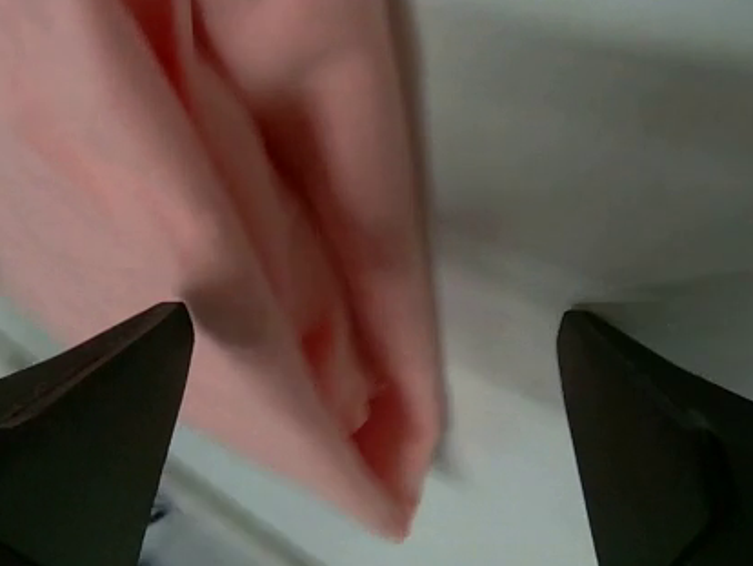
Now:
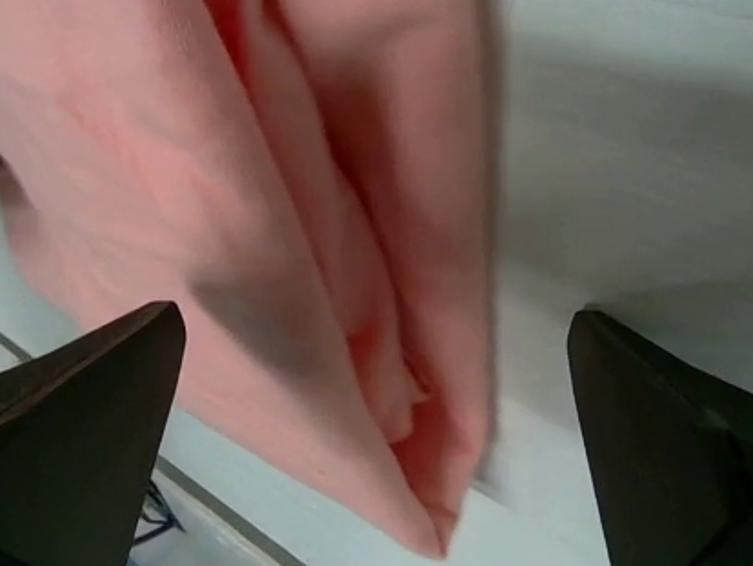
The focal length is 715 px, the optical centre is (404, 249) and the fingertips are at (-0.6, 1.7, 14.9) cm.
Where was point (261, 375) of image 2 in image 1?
[224, 376]
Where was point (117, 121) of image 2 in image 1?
[70, 143]
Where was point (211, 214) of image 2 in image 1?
[165, 228]
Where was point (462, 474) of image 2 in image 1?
[419, 461]
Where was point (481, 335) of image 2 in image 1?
[425, 332]
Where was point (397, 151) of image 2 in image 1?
[332, 168]
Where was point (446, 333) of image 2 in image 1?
[392, 332]
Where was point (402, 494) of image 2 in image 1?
[362, 482]
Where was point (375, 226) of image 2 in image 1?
[319, 235]
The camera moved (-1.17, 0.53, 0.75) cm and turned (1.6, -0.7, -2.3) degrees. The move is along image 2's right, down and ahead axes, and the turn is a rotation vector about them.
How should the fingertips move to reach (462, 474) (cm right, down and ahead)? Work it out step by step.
In image 1: (419, 461)
Lens distortion: small
Corrected for the turn = (419, 461) rotated by (-1.6, 0.7, 2.3) degrees = (419, 484)
Shift in x = 419 − 462 = -43 px
Pixels from centre = 419 − 404 = 15 px
Depth = (focal length × move right − pixels from centre × move ahead) / shift = (715 × (-1.17) − 15 × 0.75) / (-43) = (-836.55 − 11.25) / (-43) = -847.8 / (-43) = 19.7 cm
Right of the camera = (x − centre x) × depth / focal length = (462 − 404) × 19.7 / 715 = 1.6 cm
Down from the camera = (y − centre y) × depth / focal length = (474 − 249) × 19.7 / 715 = 6.2 cm
Offset = (right, down, depth) − fingertips = (1.6, 6.2, 19.7) − (-0.6, 1.7, 14.9) = (2.2, 4.5, 4.8) cm
Between the fingers? no
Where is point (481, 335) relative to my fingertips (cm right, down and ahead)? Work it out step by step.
In image 1: (425, 332)
Lens distortion: small
Corrected for the turn = (425, 332) rotated by (-1.6, 0.7, 2.3) degrees = (430, 353)
Shift in x = 430 − 481 = -51 px
Pixels from centre = 430 − 404 = 26 px
Depth = (focal length × move right − pixels from centre × move ahead) / shift = (715 × (-1.17) − 26 × 0.75) / (-51) = (-836.55 − 19.5) / (-51) = -856.05 / (-51) = 16.8 cm
Right of the camera = (x − centre x) × depth / focal length = (481 − 404) × 16.8 / 715 = 1.8 cm
Down from the camera = (y − centre y) × depth / focal length = (335 − 249) × 16.8 / 715 = 2.0 cm
Offset = (right, down, depth) − fingertips = (1.8, 2.0, 16.8) − (-0.6, 1.7, 14.9) = (2.4, 0.3, 1.9) cm
Between the fingers? maybe
